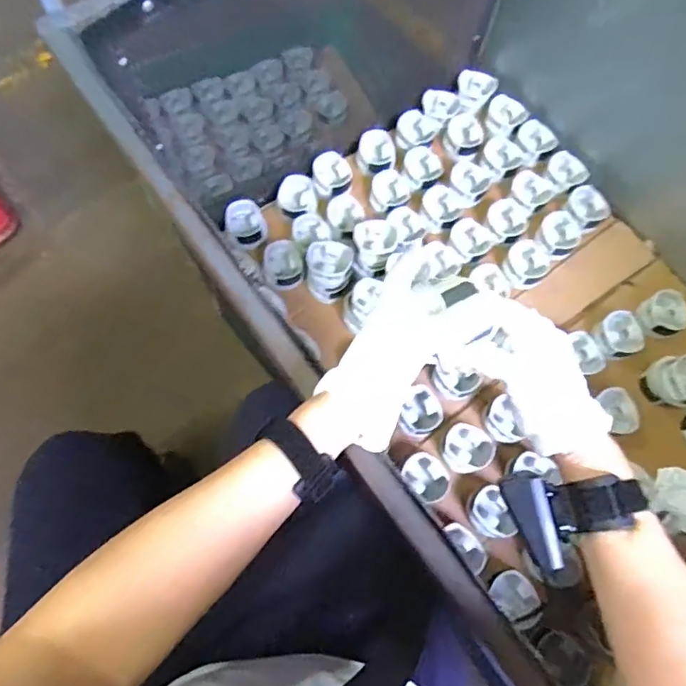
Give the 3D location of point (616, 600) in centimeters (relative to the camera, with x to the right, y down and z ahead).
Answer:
(18.4, 17.3, 34.8)

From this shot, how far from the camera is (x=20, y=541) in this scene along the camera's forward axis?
559mm

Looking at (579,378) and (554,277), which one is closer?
(579,378)

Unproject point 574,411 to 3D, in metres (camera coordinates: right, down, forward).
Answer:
(0.178, 0.052, 0.396)

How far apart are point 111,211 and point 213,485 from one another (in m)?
1.313

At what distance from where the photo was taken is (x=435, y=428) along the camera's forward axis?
848 millimetres

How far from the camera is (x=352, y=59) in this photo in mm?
1236

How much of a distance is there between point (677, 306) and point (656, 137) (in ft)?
0.978

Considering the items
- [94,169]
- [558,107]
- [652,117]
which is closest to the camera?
[652,117]

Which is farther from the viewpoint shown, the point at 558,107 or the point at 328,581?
the point at 558,107

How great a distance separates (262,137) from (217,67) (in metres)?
0.188

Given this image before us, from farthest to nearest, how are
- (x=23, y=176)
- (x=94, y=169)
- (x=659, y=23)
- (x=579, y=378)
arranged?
(x=94, y=169) > (x=23, y=176) > (x=659, y=23) > (x=579, y=378)

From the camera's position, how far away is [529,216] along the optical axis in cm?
96.1

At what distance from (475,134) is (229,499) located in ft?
3.017

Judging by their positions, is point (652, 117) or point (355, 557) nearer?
point (355, 557)

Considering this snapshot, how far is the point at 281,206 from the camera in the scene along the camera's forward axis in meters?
0.953

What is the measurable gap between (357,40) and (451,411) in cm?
91.2

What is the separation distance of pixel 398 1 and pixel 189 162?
764 mm

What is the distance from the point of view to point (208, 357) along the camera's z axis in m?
1.098

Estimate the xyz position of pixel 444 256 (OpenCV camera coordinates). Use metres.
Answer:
(0.184, -0.157, 0.936)

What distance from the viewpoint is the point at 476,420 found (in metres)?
0.859

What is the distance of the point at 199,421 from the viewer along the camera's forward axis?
3.579ft

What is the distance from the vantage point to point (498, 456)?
2.725 feet
